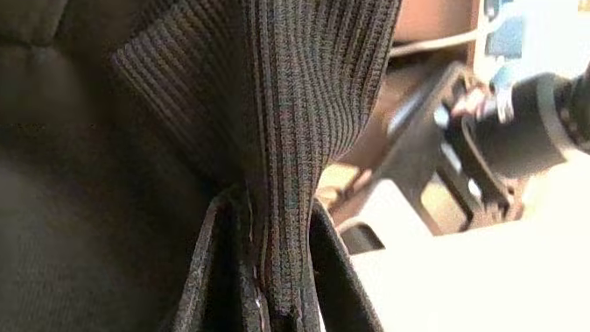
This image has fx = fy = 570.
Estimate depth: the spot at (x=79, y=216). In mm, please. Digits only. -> 157
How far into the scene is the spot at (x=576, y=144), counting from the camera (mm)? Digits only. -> 497
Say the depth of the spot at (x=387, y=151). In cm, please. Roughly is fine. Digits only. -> 50
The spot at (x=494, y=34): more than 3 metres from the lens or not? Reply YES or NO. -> NO.
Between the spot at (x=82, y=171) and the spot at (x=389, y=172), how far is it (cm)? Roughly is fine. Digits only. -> 34
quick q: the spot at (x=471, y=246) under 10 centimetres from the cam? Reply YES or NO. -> NO.
